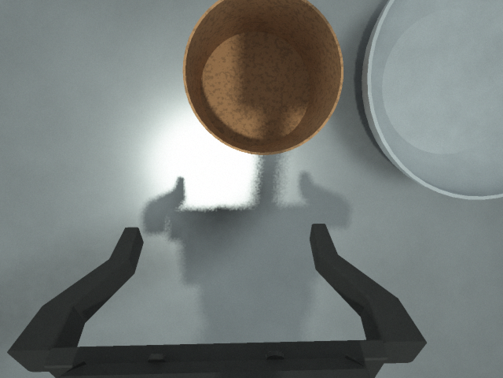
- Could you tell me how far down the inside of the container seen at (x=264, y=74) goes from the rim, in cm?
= 6.6
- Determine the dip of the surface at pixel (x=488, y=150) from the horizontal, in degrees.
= 38
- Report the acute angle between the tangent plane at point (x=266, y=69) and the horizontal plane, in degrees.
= 0
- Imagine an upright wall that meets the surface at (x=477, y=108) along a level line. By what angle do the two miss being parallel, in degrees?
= 90
